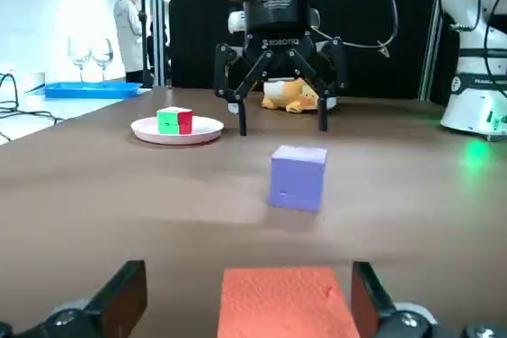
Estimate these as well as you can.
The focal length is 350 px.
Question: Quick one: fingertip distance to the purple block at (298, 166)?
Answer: approximately 245 millimeters

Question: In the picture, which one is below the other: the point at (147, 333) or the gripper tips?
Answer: the point at (147, 333)

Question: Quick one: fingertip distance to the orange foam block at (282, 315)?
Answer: approximately 27 millimeters

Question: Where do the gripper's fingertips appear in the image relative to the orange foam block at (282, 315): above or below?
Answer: above

